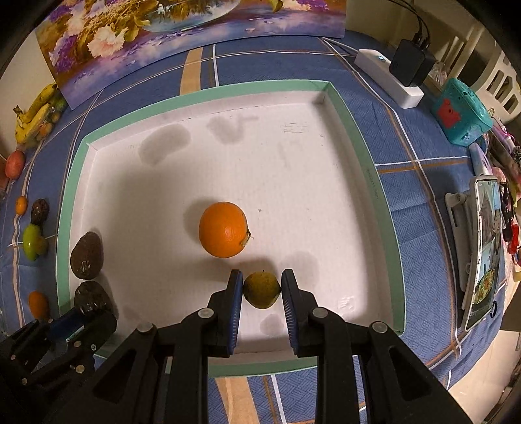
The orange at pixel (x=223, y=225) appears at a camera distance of 113 mm.
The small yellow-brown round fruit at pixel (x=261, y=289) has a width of 22 mm.
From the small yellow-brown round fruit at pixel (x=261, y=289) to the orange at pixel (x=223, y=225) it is 42 mm.
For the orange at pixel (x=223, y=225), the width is 30 mm.
